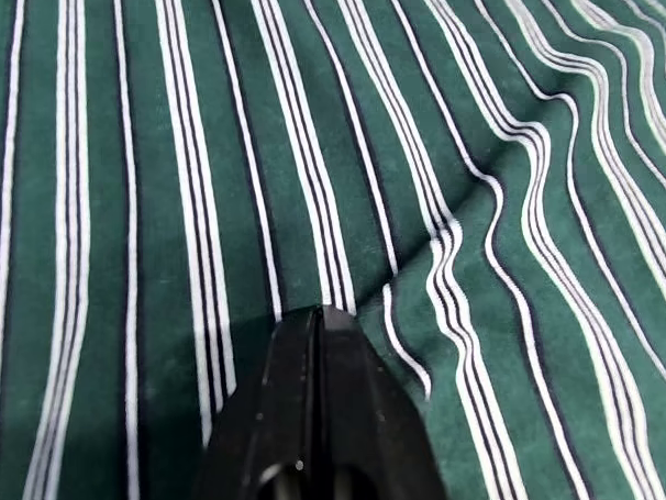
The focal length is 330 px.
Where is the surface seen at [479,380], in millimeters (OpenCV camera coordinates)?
(42, 38, 94)

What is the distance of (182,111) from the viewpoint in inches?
4.92

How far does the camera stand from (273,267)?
0.104 meters

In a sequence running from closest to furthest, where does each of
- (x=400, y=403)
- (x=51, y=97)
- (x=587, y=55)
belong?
(x=400, y=403) → (x=51, y=97) → (x=587, y=55)

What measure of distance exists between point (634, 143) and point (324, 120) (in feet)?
0.441

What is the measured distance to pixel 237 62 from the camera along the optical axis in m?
0.138

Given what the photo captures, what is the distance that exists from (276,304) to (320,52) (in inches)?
4.28

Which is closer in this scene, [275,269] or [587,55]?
[275,269]

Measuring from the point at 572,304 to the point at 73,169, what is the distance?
167 mm

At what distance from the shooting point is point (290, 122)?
13.1cm

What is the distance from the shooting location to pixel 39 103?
0.118 m

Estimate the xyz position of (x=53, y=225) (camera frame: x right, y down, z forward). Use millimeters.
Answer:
(-84, -7, 100)

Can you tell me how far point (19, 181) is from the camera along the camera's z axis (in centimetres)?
10.4

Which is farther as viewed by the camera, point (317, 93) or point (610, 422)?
point (317, 93)

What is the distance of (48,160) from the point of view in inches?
4.30

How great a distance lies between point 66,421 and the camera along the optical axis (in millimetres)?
79

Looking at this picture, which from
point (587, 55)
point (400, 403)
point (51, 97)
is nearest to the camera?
point (400, 403)

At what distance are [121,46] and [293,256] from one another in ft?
0.357

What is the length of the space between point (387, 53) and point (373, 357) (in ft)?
0.450

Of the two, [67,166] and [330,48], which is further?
[330,48]

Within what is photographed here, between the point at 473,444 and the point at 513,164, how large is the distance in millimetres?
100

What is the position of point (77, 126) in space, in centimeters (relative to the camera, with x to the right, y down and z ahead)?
(-8.7, -4.2, 11.6)

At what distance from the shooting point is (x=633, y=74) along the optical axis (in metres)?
0.166
